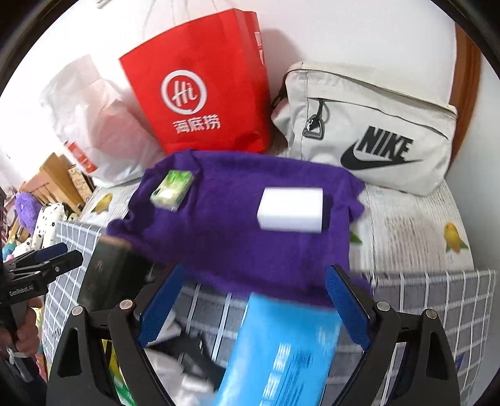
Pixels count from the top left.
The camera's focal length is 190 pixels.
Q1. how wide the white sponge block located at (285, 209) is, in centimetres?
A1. 7.9 cm

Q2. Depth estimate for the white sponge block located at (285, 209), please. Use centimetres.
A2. 23.3 cm

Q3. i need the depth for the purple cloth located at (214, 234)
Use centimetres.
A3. 26.6 cm

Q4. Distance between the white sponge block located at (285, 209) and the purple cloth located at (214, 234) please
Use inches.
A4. 4.2 in

